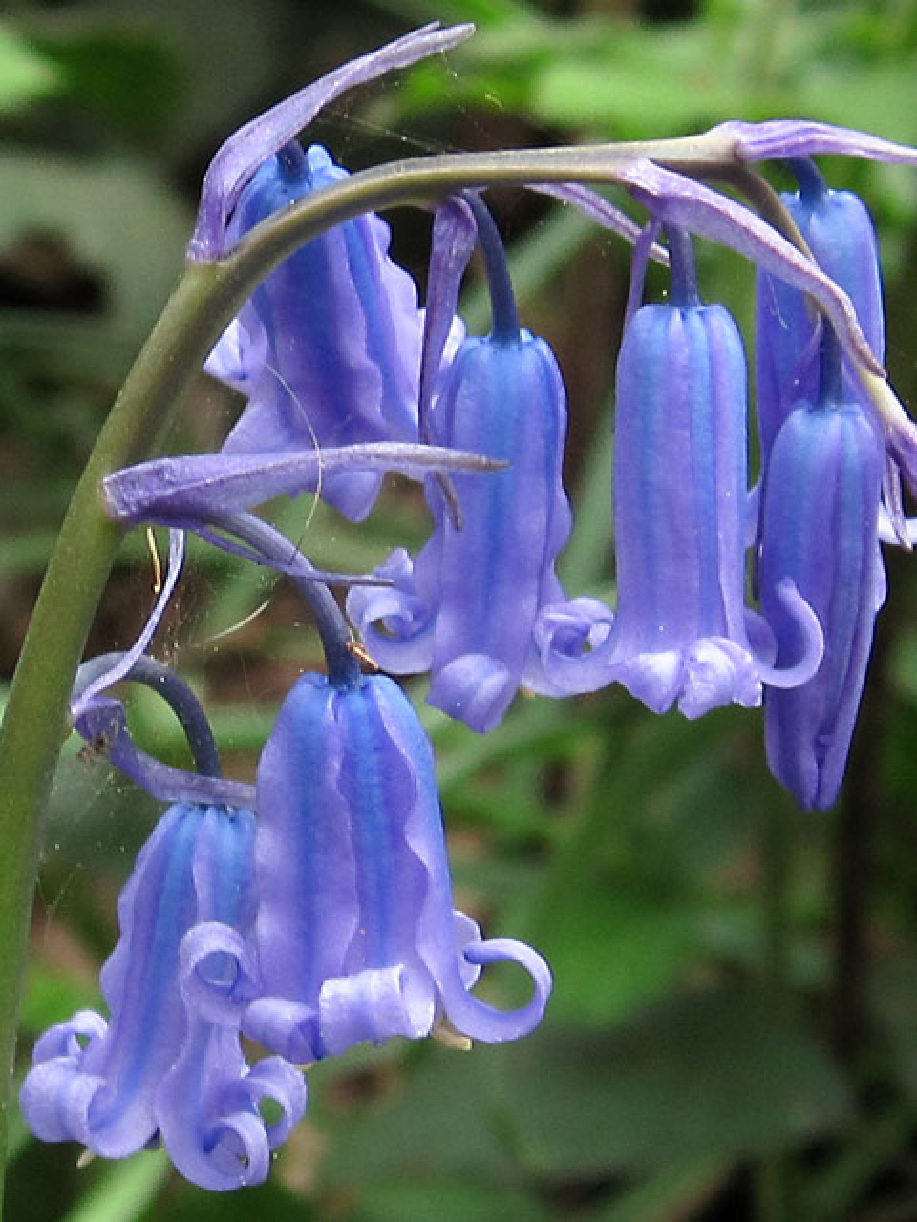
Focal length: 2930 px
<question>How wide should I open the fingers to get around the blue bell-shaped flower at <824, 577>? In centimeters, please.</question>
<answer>0.5 cm.</answer>
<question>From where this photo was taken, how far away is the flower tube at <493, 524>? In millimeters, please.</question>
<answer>117 mm.</answer>
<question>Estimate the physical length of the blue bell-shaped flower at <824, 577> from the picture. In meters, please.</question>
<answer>0.017 m.</answer>
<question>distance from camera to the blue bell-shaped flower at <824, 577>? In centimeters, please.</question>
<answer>11.4 cm.</answer>
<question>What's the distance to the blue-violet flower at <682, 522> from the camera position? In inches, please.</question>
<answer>4.5 in.</answer>
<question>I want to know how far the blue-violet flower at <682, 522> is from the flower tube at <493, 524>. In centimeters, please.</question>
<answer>0.8 cm.</answer>
